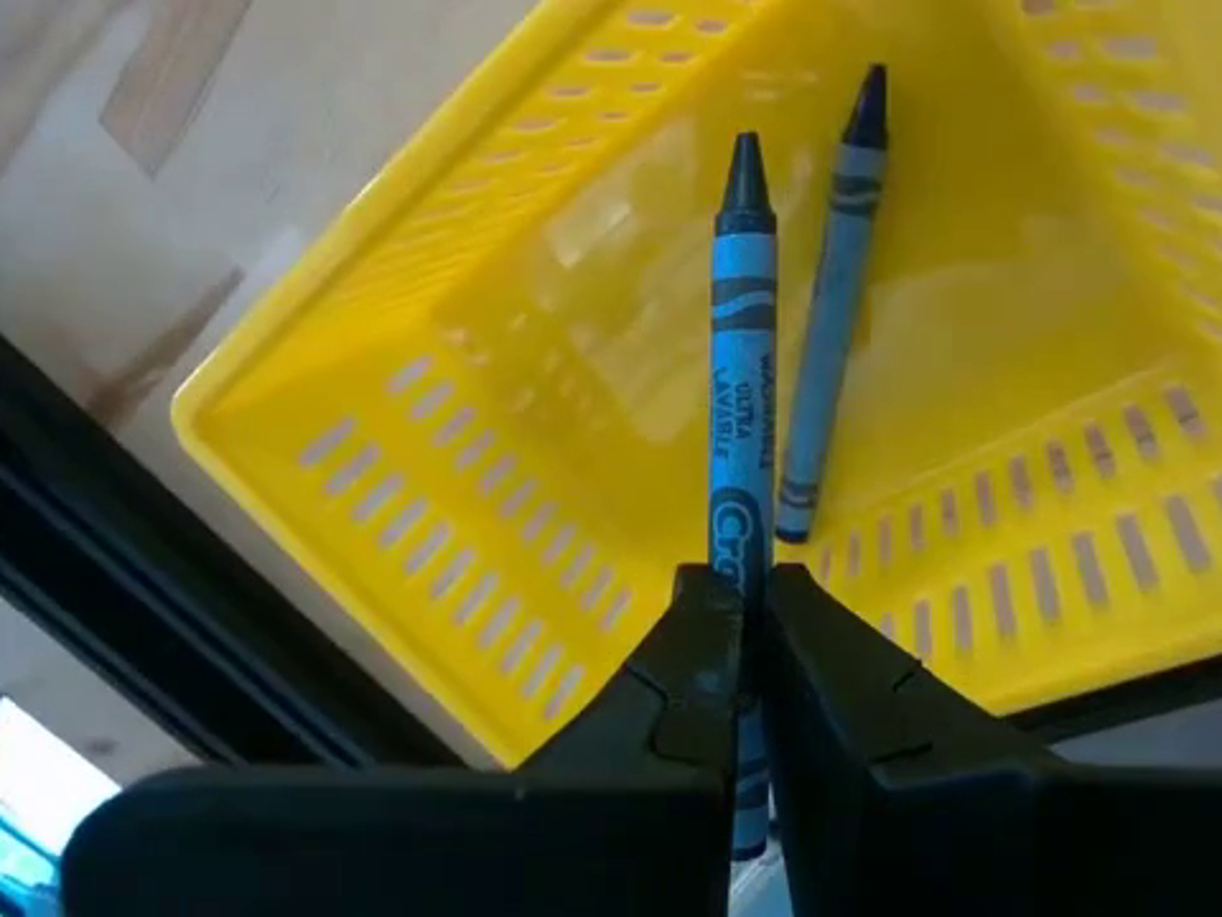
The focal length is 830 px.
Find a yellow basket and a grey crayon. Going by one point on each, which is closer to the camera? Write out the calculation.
Yellow basket: at (490, 383), depth: about 18.5 cm
Grey crayon: at (833, 332), depth: about 15.1 cm
Comparison: 15.1 < 18.5
Closer: grey crayon
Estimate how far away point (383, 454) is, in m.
0.166
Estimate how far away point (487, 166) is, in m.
0.115
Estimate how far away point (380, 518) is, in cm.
16.1
